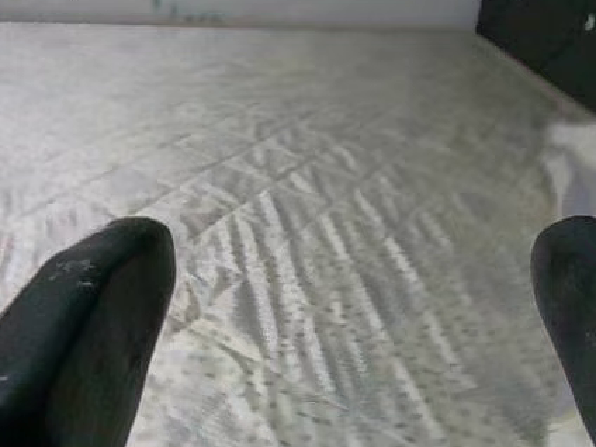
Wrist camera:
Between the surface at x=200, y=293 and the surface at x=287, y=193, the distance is 22.3 centimetres.
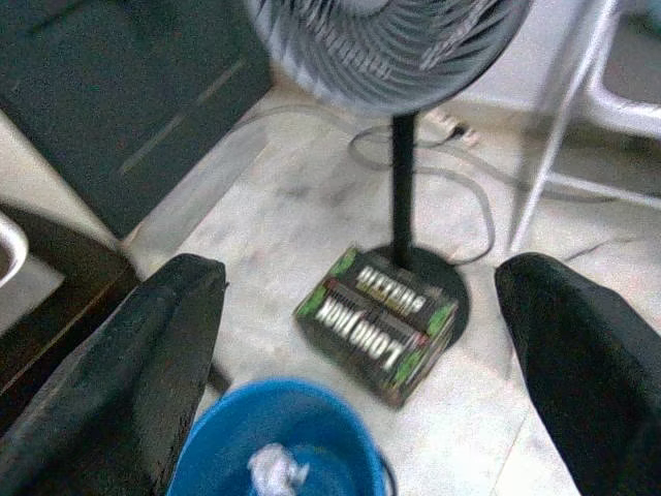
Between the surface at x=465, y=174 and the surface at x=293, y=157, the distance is 45.6 centimetres.
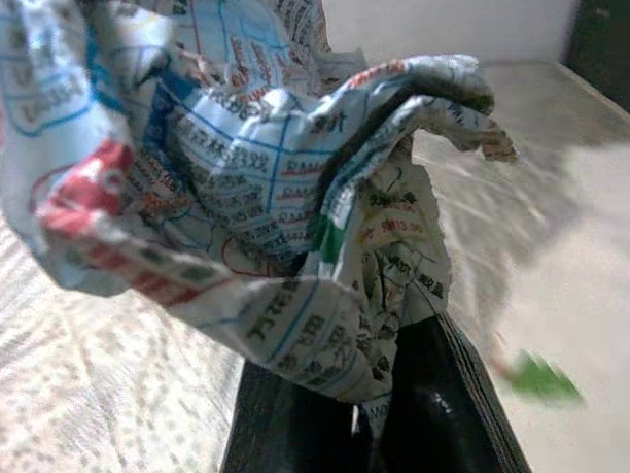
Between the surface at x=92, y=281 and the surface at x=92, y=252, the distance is 1.0 centimetres.
